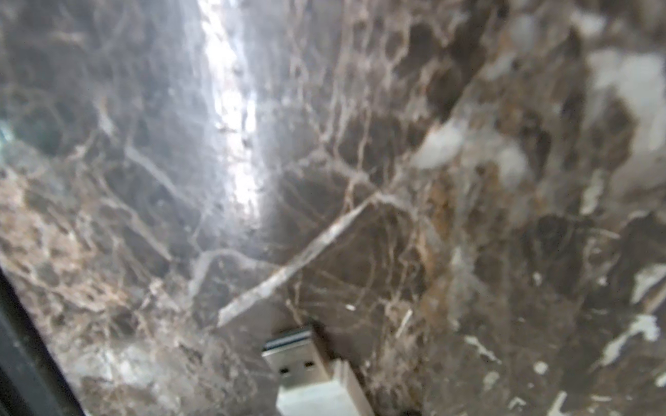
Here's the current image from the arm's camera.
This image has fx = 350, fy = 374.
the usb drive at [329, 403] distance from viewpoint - 3.1 in.
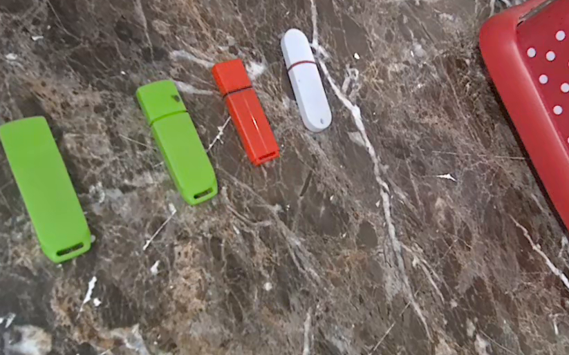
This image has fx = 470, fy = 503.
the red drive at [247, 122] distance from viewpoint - 10.1 in.
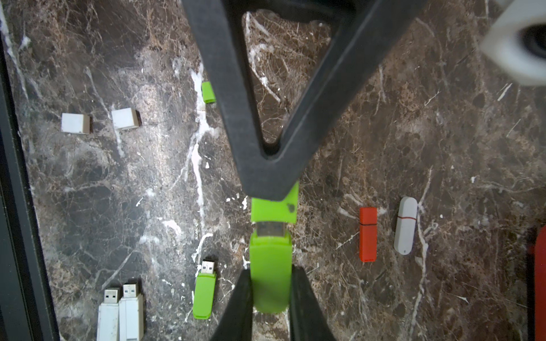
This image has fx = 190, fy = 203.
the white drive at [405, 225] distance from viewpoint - 8.3 in.
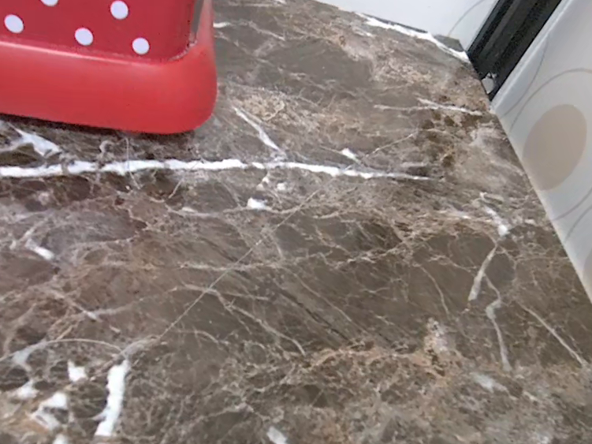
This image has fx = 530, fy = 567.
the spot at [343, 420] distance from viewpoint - 7.4 in.
